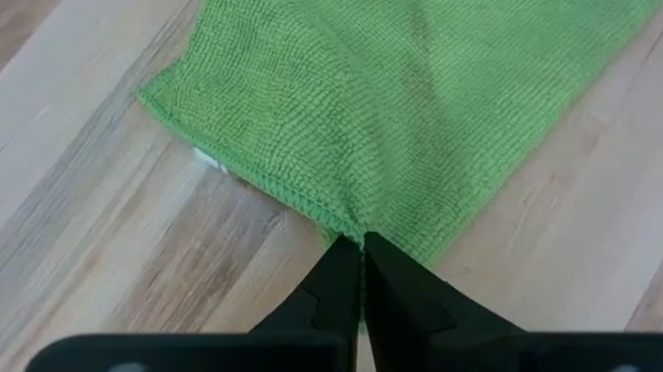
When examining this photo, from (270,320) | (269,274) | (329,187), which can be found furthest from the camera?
(269,274)

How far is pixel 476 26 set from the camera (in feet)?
0.55

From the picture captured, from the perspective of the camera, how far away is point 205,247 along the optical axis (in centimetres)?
15.7

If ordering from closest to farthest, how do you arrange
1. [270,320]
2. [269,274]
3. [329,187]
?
1. [270,320]
2. [329,187]
3. [269,274]

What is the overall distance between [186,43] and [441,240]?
129 millimetres

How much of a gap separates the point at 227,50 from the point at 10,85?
0.10 meters

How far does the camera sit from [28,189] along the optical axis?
15.9 cm

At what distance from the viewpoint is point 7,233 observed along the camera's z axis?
156mm

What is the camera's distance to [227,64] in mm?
154

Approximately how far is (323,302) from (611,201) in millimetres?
148

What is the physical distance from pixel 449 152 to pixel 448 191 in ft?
0.05

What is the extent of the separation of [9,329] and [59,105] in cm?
8.9

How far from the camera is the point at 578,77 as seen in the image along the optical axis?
166 millimetres

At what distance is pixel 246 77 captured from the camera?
15.2 centimetres

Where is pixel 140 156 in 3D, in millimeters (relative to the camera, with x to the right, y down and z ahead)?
(-76, -12, 162)

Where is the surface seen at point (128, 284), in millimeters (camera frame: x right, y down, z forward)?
(-77, 38, 155)

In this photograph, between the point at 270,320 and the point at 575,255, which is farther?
the point at 575,255

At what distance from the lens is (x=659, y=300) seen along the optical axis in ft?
0.52

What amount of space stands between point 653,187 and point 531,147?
0.174 ft

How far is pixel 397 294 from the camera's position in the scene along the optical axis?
7.1 centimetres

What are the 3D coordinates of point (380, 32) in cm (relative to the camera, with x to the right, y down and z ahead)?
(1.9, -6.1, 16.4)

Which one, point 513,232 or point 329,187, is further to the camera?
point 513,232
